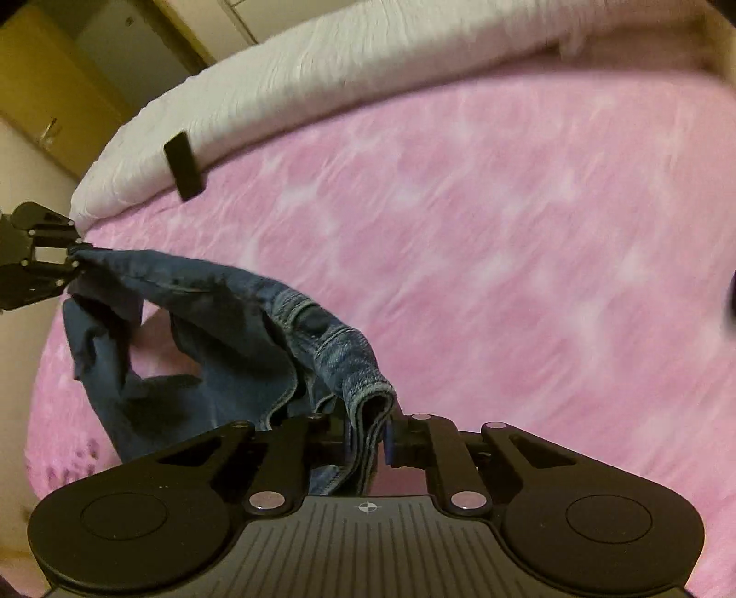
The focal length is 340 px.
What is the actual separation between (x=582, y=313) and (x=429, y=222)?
0.698 ft

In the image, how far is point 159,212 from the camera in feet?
2.266

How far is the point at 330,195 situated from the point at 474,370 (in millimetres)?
328

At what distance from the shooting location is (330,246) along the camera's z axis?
44.6 cm

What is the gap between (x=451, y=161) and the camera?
1.424 ft

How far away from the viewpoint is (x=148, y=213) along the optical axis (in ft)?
2.342

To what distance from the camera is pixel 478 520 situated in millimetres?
48

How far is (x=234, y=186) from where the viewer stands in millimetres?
599

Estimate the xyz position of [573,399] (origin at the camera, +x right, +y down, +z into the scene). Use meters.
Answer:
(0.205, 0.091, 0.269)

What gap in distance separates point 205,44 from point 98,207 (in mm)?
1224

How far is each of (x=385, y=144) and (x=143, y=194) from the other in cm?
65.2

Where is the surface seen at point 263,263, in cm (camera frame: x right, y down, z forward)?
(-14.2, -6.1, 48.2)

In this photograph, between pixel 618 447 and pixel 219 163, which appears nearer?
pixel 618 447

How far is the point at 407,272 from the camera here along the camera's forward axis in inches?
15.36

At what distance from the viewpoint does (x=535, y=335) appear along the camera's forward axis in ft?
1.008

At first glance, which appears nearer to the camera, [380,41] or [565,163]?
[565,163]

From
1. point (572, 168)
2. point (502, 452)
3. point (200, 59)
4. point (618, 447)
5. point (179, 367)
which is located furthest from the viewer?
point (200, 59)

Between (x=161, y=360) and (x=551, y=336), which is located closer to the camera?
(x=551, y=336)

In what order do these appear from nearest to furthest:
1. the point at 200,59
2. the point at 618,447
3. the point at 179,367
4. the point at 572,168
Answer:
the point at 618,447
the point at 572,168
the point at 179,367
the point at 200,59

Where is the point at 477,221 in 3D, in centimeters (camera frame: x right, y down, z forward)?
(14.1, -10.0, 38.2)

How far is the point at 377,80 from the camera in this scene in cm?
48.6

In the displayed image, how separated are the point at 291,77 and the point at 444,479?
0.657 meters

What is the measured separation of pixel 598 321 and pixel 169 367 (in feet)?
1.896
